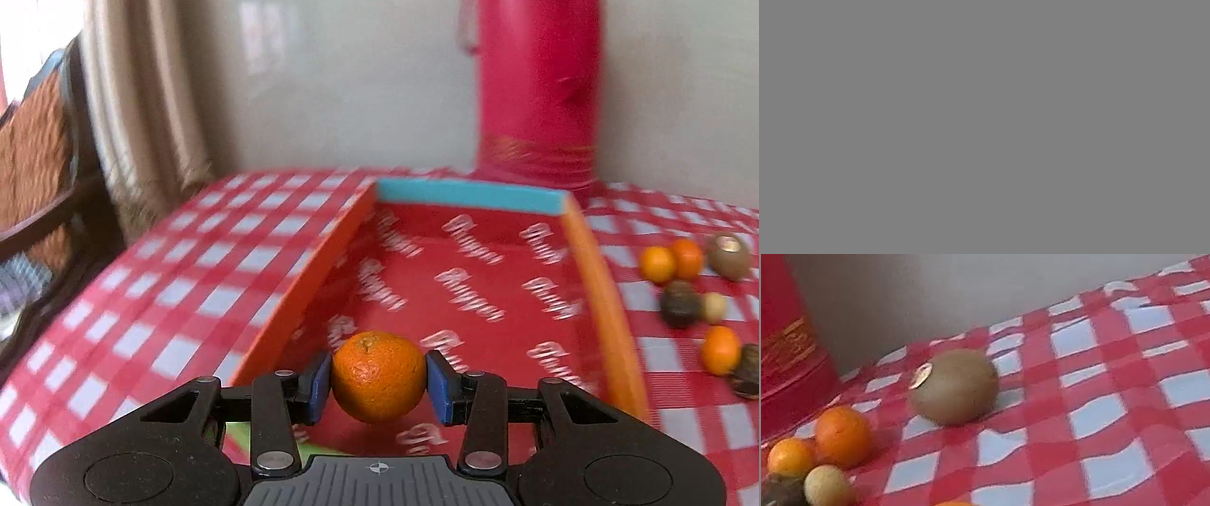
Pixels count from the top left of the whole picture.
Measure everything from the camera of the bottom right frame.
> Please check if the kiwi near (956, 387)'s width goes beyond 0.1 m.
No
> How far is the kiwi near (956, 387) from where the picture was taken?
0.369 m
